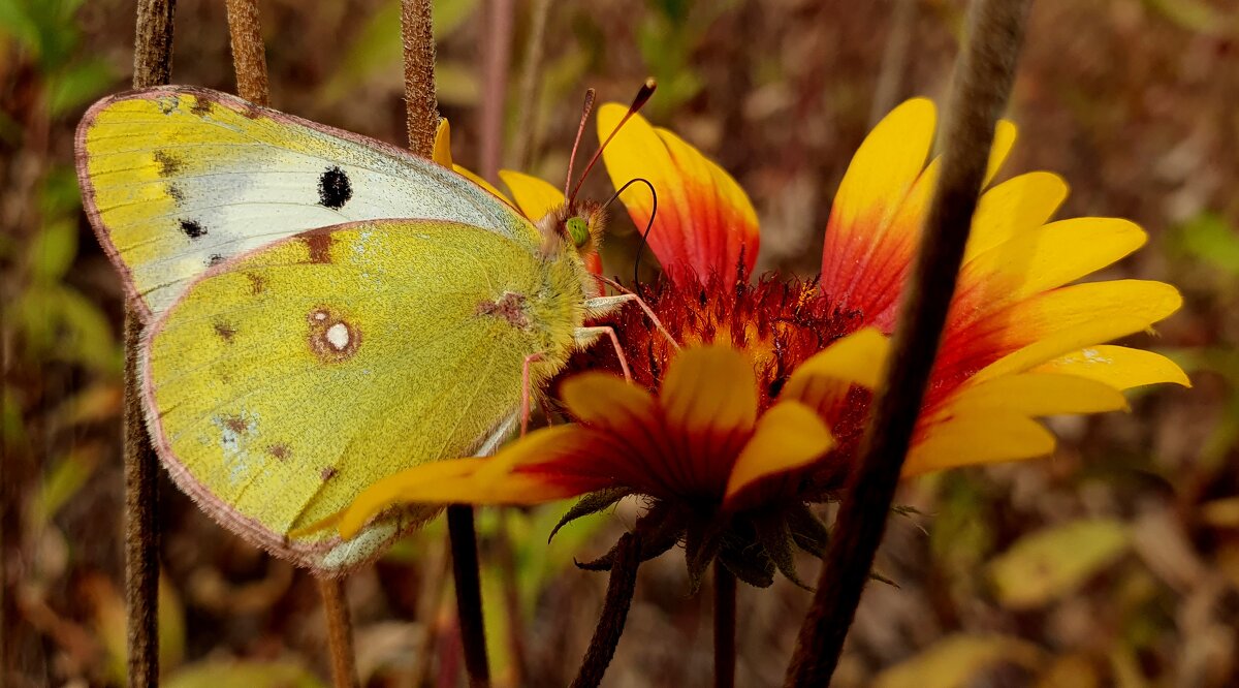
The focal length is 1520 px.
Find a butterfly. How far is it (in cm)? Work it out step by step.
Location: (323, 305)
Edge pixels: (81, 186), (527, 404)
Apparent span = √((527 - 81)² + (404 - 186)²) = 496 px
Physical span ≈ 3.1 cm
Distance = focal length · physical span / apparent span = 1520 · 3.1 / 496 = 9.5 cm
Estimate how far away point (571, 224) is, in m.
0.10
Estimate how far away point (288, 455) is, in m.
0.09
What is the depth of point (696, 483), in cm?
8.1
